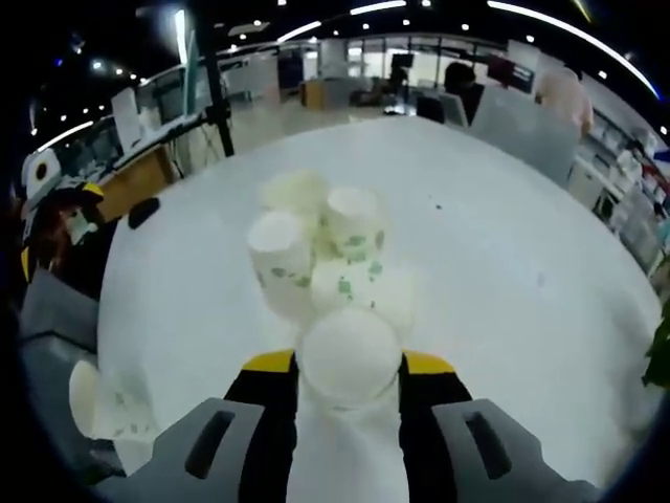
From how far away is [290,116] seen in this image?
3834 mm

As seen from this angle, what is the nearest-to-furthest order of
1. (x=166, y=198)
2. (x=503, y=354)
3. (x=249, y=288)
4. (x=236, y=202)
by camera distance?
1. (x=503, y=354)
2. (x=249, y=288)
3. (x=236, y=202)
4. (x=166, y=198)

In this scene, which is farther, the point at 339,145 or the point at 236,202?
the point at 339,145

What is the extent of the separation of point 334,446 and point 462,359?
0.137 m

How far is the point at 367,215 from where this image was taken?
0.636ft

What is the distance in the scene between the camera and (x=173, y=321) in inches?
7.62

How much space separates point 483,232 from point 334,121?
13.127 feet

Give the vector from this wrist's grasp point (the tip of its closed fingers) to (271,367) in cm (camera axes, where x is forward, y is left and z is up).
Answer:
(-4.1, 4.5, 0.6)

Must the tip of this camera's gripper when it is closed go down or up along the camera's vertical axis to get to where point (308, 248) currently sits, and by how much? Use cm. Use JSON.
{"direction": "up", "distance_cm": 6.1}

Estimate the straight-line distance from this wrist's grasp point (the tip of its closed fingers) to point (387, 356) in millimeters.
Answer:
34

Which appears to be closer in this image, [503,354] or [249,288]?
[503,354]

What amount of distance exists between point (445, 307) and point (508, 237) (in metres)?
0.192

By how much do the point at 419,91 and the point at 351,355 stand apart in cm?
496.9

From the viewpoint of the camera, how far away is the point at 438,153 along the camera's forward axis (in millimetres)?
509

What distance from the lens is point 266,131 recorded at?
10.716 ft

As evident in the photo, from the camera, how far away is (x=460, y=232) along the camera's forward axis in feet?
0.961

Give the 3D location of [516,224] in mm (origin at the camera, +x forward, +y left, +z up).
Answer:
(311, -305, 55)

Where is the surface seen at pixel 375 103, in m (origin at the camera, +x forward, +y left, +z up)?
(4.067, -0.639, 3.365)

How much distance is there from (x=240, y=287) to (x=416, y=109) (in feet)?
15.696

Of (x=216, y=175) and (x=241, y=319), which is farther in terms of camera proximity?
(x=216, y=175)

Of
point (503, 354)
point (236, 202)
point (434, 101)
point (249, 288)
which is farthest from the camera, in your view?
point (434, 101)

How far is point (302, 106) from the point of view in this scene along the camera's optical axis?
165.15 inches

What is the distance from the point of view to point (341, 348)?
98 mm

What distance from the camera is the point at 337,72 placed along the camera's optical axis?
140.73 inches

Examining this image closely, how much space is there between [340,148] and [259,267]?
17.09 inches

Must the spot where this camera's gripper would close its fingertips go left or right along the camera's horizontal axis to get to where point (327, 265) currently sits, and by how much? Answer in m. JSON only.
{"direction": "left", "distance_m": 0.027}

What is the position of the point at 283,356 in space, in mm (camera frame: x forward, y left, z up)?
(97, 31, -49)
